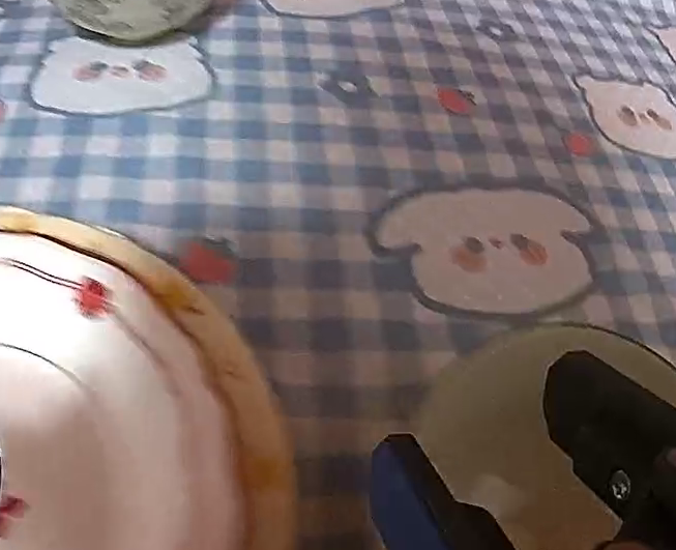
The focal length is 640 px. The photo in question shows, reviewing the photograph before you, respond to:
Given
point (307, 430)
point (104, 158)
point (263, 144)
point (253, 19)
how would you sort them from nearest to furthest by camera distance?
1. point (307, 430)
2. point (104, 158)
3. point (263, 144)
4. point (253, 19)

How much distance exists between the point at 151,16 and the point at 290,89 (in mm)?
85

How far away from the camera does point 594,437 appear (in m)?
0.104

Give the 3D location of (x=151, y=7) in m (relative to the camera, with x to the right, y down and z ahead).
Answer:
(-0.089, -0.136, 0.292)

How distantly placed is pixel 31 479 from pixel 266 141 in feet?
0.651

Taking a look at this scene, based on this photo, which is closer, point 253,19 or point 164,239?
point 164,239

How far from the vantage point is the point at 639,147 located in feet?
1.217

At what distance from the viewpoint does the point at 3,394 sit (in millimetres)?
182

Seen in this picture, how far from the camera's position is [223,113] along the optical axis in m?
0.317

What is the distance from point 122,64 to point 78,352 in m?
0.206

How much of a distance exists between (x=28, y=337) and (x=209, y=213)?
0.110 m

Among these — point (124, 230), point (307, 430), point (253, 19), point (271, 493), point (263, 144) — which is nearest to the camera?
point (271, 493)

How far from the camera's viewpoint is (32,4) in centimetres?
35.5

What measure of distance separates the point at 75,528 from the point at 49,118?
0.216m

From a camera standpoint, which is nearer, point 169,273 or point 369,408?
point 169,273

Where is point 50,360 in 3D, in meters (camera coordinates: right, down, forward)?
(-0.090, 0.028, 0.187)

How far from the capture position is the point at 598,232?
0.316 m

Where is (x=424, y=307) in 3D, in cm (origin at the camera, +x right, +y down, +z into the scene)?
(3.7, 1.3, 27.0)

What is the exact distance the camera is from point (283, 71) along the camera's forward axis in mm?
346

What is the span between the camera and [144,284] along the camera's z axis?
0.191m

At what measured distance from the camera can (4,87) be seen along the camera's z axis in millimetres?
304

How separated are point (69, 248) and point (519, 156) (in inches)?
9.55
